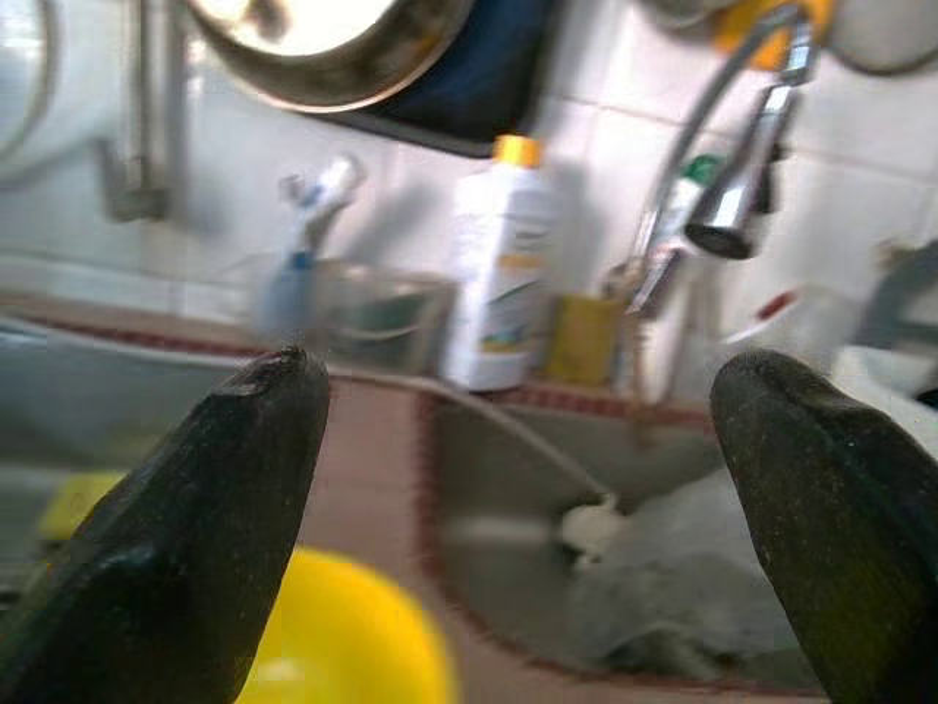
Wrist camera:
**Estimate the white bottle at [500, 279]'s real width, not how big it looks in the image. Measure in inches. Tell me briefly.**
It measures about 3.3 inches.

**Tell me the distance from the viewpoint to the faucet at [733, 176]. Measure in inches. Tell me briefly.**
Around 15.1 inches.

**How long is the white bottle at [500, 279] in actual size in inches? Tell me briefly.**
I'd put the white bottle at [500, 279] at 9.0 inches.

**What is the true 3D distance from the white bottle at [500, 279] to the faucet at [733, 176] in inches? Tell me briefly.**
Close to 8.0 inches.

